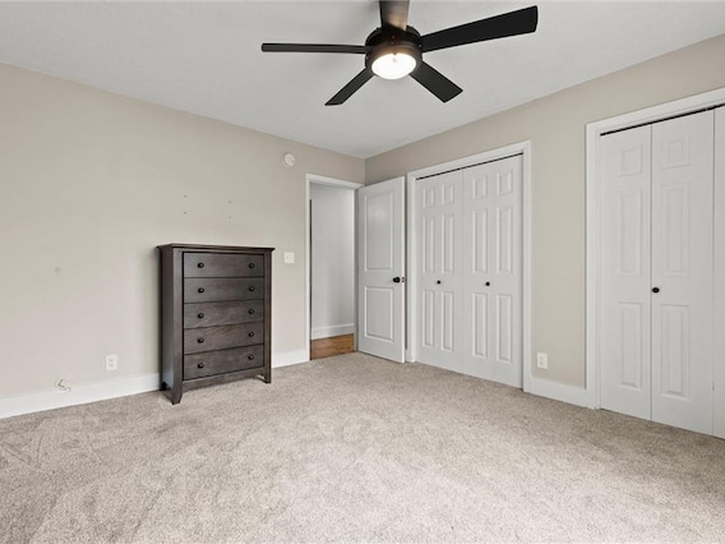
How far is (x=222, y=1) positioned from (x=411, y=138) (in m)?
2.44

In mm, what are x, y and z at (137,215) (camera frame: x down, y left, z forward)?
(-458, 1829, 3056)

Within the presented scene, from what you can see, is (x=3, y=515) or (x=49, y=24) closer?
(x=3, y=515)

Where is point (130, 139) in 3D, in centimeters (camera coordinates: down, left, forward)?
(-106, 186, 303)

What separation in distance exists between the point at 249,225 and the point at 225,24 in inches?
74.9

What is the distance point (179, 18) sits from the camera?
82.1 inches

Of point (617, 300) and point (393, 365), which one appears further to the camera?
point (393, 365)

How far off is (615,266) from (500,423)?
4.51 feet

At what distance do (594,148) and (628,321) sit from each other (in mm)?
1246

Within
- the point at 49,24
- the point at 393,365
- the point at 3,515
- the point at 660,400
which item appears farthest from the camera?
the point at 393,365

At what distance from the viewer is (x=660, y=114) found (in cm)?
257

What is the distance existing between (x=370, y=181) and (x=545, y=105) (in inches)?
83.0

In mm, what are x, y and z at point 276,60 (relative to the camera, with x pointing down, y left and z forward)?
(-1387, 571, 2518)

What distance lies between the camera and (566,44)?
94.7 inches

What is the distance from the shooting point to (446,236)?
154 inches

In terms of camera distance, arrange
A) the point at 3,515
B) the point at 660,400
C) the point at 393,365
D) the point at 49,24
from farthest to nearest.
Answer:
the point at 393,365, the point at 660,400, the point at 49,24, the point at 3,515

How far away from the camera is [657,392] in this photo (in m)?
2.61

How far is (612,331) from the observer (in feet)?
9.24

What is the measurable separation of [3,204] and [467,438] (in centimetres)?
334

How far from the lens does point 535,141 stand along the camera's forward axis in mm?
3184

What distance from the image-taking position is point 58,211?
2689 millimetres

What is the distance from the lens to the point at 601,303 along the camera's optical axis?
2.86 meters

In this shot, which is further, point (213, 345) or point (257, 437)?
point (213, 345)
